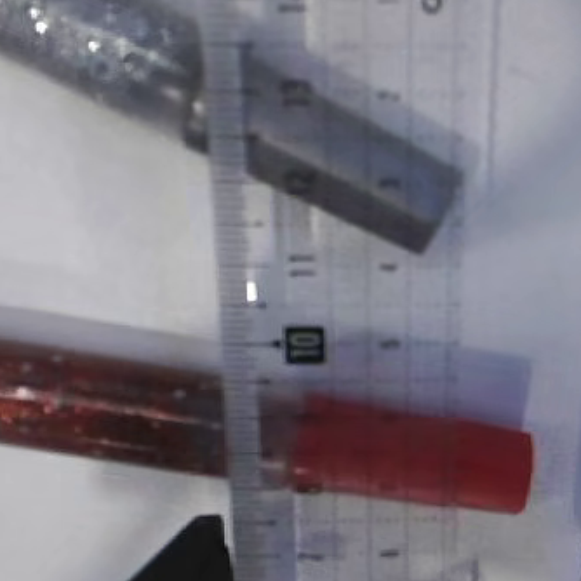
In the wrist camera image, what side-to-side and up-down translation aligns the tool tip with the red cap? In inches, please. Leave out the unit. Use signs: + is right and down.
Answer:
+0.0, -0.5
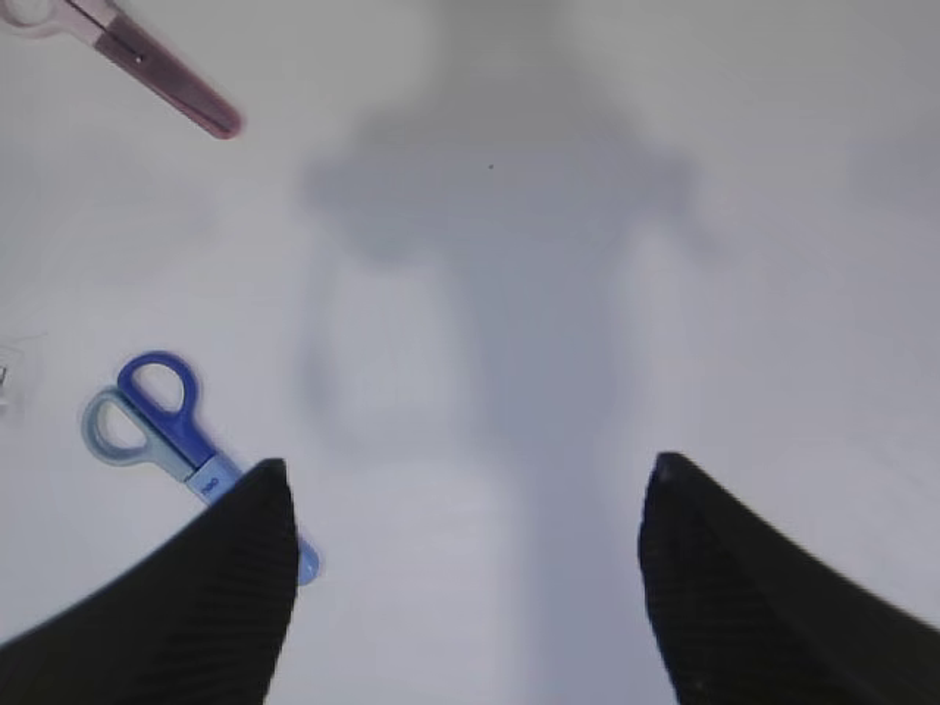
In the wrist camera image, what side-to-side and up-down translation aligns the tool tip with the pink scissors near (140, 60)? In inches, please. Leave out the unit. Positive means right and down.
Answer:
-5.4, -1.8
